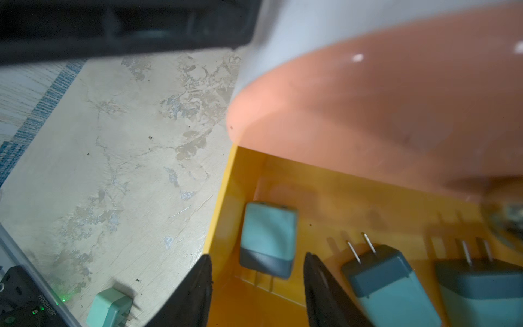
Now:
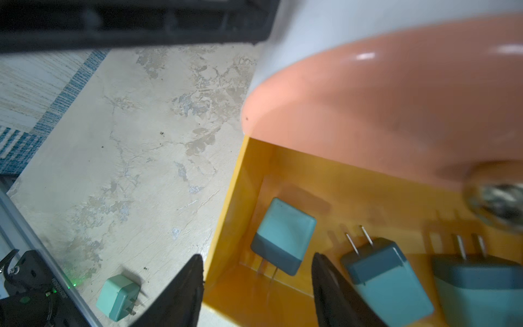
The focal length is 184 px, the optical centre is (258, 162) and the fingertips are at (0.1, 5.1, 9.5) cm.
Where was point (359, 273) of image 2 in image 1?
[362, 285]
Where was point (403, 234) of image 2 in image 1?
[404, 239]
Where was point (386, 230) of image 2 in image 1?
[387, 235]
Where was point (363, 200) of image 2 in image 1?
[361, 204]
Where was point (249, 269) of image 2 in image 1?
[245, 282]
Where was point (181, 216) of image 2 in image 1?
[173, 224]
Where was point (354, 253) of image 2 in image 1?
[356, 262]
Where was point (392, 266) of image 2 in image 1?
[398, 278]
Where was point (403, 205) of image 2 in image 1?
[404, 209]
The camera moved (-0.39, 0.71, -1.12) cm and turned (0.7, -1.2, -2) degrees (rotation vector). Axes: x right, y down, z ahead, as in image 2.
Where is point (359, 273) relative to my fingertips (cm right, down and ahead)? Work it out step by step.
Same point in image 1: (362, 285)
Lens distortion: small
With the camera's turn undone = (362, 285) rotated by (-0.7, 1.2, 2) degrees = (364, 293)
Parallax in y = 293 - 273 = 20 px
Pixels from centre = 293 - 162 = 131 px
Depth = (focal length * move down - pixels from centre * move ahead) / parallax = (184 * 0.71 - 131 * (-1.12)) / 20 = (130.64 - (-146.72)) / 20 = 277.36 / 20 = 13.9 cm
Right of the camera ~ 7.7 cm
Down from the camera ~ 7.9 cm
Offset = (right, down, depth) - fingertips = (7.7, 7.9, 13.9) - (0.1, 5.1, 9.5) = (7.6, 2.8, 4.4) cm
Between the fingers? no
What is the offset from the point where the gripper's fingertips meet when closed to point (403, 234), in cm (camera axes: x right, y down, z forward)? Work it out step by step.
Same point in image 1: (404, 239)
Lens distortion: small
With the camera's turn undone = (404, 239) rotated by (-0.7, 1.2, 2) degrees = (408, 248)
Parallax in y = 248 - 234 = 14 px
Pixels from centre = 248 - 162 = 86 px
Depth = (focal length * move down - pixels from centre * move ahead) / parallax = (184 * 0.71 - 86 * (-1.12)) / 14 = (130.64 - (-96.32)) / 14 = 226.96 / 14 = 16.2 cm
Right of the camera ~ 12.8 cm
Down from the camera ~ 6.0 cm
Offset = (right, down, depth) - fingertips = (12.8, 6.0, 16.2) - (0.1, 5.1, 9.5) = (12.7, 0.9, 6.7) cm
Between the fingers? no
